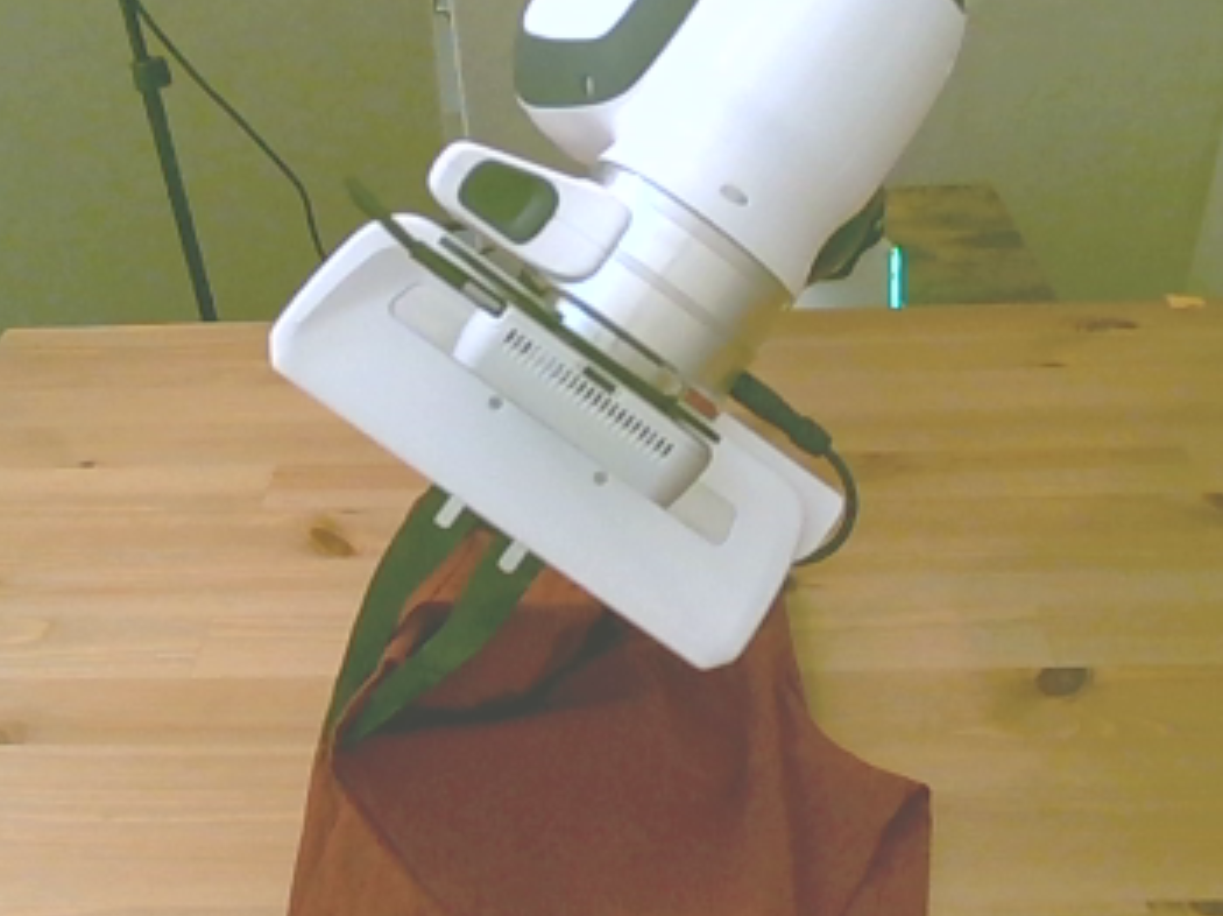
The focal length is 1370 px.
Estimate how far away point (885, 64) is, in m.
0.47
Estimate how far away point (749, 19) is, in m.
0.47
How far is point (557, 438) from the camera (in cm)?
48.4
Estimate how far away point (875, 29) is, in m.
0.46
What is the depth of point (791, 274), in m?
0.48
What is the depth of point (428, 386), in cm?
47.9
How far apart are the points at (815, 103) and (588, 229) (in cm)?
8.7
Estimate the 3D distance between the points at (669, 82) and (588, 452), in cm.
13.3
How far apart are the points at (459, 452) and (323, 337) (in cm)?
6.2
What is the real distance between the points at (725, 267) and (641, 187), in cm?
3.9
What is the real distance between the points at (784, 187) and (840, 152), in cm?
2.3
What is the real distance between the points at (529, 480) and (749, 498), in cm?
7.9
